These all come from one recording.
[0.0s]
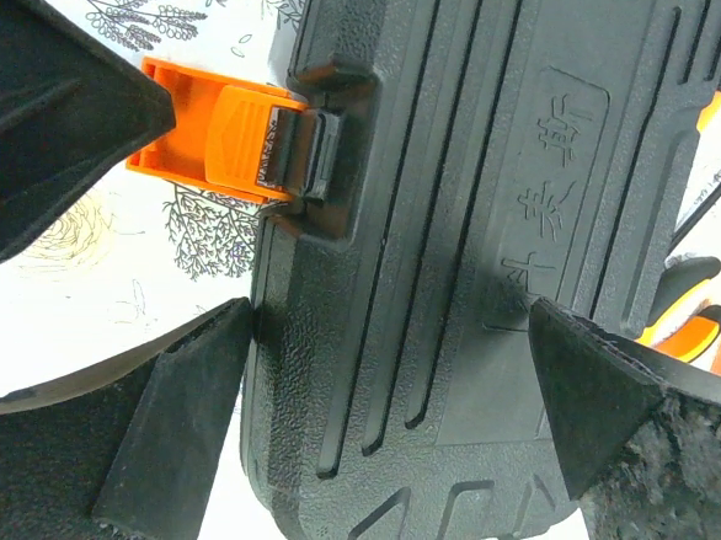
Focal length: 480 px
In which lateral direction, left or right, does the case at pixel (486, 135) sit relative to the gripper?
right
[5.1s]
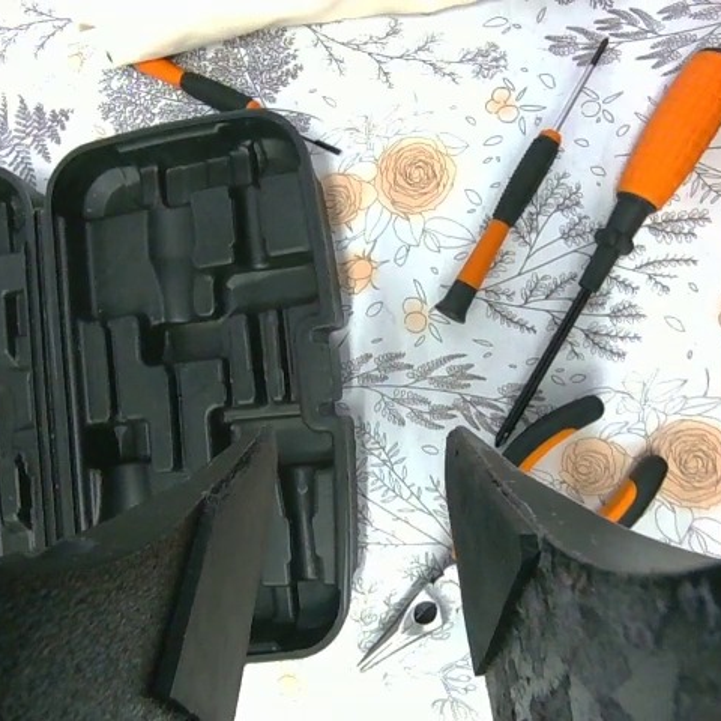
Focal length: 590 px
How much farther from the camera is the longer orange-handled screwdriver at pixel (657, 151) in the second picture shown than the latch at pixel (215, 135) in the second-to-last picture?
9.7 centimetres
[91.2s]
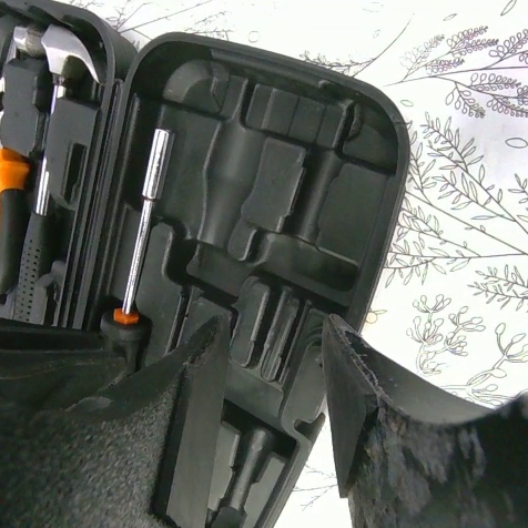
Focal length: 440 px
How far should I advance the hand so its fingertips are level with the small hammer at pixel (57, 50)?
15.8 centimetres
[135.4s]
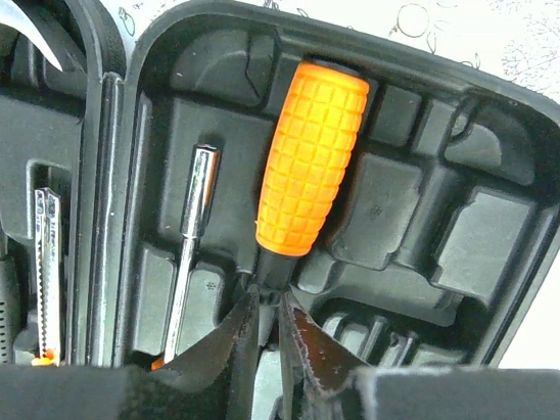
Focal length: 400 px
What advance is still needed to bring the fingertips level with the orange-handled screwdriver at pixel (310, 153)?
2.1 centimetres
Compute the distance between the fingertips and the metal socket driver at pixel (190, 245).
3.6 centimetres
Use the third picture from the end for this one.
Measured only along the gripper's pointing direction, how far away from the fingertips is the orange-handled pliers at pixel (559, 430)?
5.9 centimetres
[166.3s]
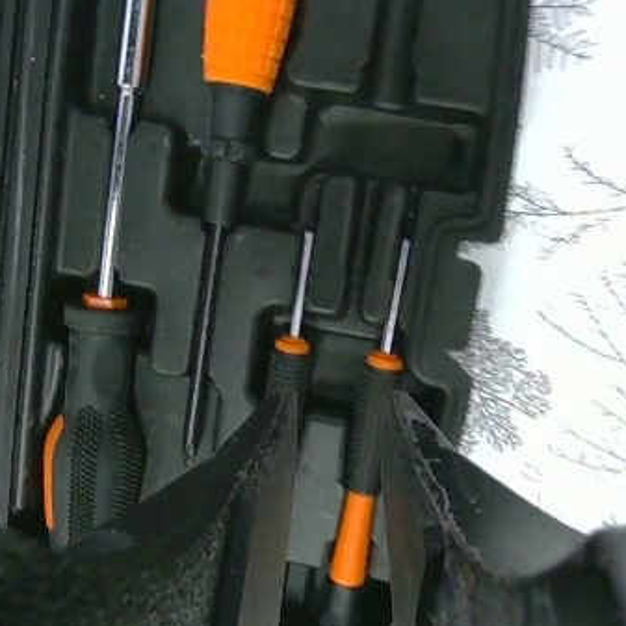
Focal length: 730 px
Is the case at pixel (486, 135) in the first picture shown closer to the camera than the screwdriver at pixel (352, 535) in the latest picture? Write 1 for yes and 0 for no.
1
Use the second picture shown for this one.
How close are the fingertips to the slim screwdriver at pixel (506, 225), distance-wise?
15.7 centimetres
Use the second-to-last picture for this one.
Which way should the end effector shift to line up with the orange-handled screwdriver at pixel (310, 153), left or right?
right
